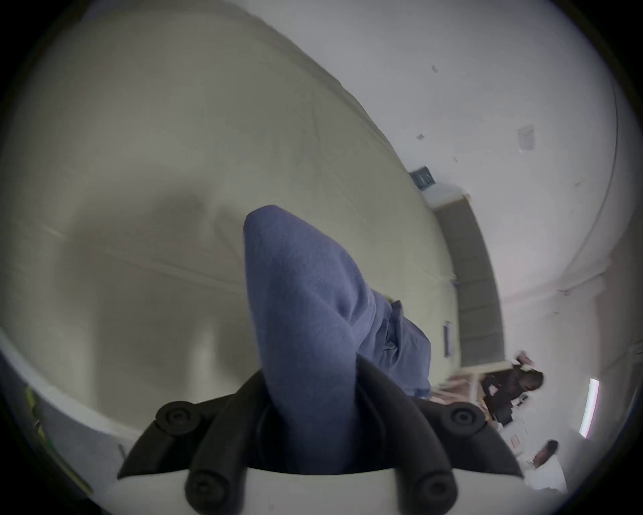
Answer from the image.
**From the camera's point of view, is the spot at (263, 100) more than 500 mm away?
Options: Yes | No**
No

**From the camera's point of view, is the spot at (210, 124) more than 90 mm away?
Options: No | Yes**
Yes

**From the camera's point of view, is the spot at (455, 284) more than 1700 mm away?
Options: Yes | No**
No

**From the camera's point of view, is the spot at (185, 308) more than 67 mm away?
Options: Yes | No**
Yes

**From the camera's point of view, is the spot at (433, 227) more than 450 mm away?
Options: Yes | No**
Yes

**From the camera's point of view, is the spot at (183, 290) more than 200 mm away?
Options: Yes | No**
No

